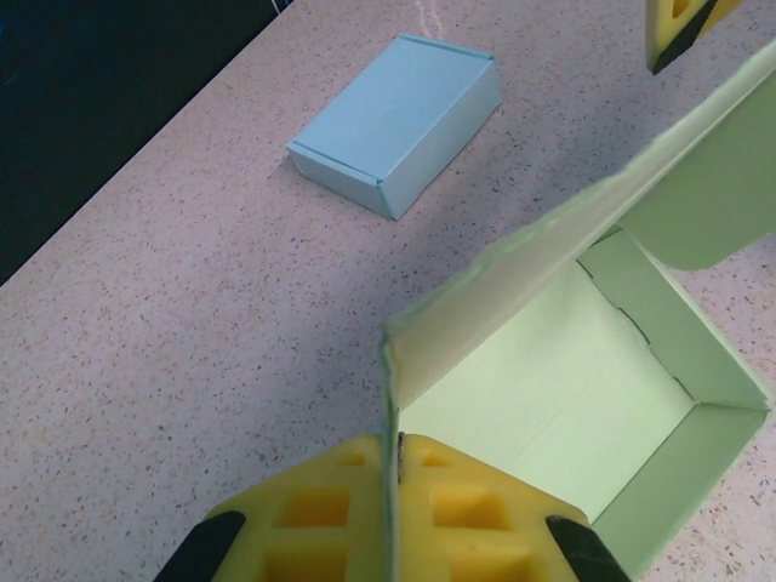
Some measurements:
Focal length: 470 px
### How long is the box near (378, 144) please?
a) 22.5 centimeters
b) 16.1 centimeters
b

